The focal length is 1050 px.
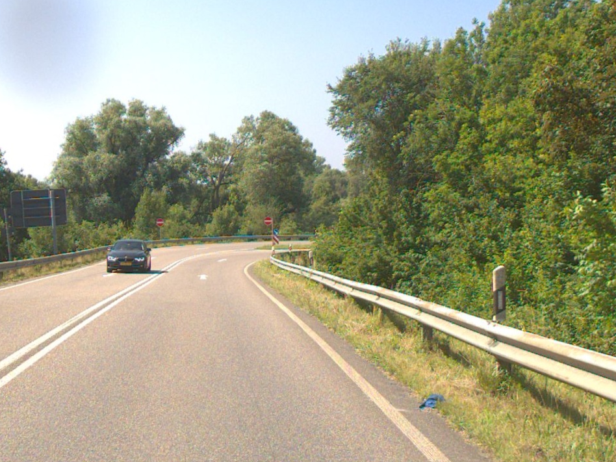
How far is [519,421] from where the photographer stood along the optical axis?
8.63 meters

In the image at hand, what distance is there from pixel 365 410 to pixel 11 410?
10.4 ft

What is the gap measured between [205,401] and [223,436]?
5.67 ft

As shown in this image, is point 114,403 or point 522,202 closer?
point 114,403

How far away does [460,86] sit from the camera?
63.4 metres

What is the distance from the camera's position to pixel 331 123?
7000 centimetres

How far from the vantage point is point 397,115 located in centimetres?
6837

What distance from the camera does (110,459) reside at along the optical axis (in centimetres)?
725

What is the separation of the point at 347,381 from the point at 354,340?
4.19m

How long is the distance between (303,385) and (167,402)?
1909mm

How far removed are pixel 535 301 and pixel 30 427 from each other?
15.4 metres

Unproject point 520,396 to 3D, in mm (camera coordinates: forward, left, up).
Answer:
(10488, -2073, -1542)

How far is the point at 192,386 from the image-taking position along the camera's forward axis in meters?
11.0

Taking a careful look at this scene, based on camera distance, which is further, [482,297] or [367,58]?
[367,58]

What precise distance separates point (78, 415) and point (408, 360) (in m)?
4.70

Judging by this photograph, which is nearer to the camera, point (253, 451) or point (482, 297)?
point (253, 451)

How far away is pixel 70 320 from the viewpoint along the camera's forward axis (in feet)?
61.5

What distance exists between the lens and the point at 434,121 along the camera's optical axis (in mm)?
63654

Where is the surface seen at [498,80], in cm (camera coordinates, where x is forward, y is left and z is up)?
(5322, -945, 715)

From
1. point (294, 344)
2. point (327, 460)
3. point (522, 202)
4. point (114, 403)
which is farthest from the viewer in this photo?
point (522, 202)

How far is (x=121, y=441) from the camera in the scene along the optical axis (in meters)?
7.91

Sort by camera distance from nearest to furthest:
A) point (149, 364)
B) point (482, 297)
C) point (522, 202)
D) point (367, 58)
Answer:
point (149, 364) → point (482, 297) → point (522, 202) → point (367, 58)

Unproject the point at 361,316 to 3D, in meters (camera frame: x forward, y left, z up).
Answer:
(19.05, -0.96, -1.47)
